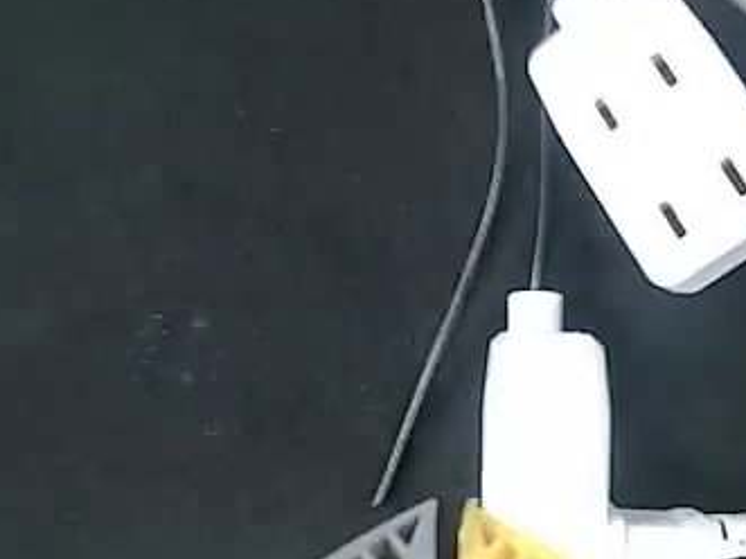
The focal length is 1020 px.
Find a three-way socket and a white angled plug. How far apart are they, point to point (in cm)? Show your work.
Three-way socket: at (670, 129), depth: about 16.8 cm
White angled plug: at (546, 418), depth: about 17.1 cm
Offset in the image plane: about 5.2 cm
Depth offset = 17.1 - 16.8 = 0.3 cm
Distance = sqrt(offset in the image plane^2 + depth offset^2) = sqrt(5.2^2 + 0.3^2) = 5.2 cm
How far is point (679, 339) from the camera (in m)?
0.201
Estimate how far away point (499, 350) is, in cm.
17.7
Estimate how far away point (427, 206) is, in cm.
20.4
